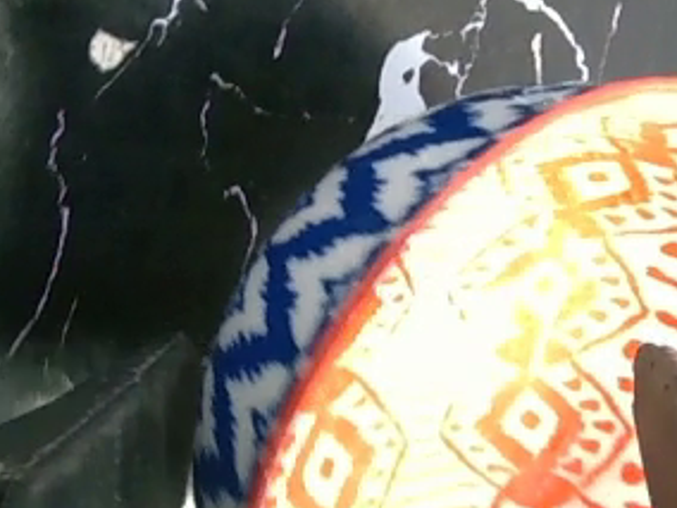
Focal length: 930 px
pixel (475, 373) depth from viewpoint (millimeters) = 186
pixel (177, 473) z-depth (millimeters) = 138
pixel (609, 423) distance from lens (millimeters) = 185
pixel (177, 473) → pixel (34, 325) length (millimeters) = 31
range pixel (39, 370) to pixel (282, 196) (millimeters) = 48
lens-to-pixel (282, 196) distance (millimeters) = 162
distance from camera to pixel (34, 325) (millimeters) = 144
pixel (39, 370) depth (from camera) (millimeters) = 148
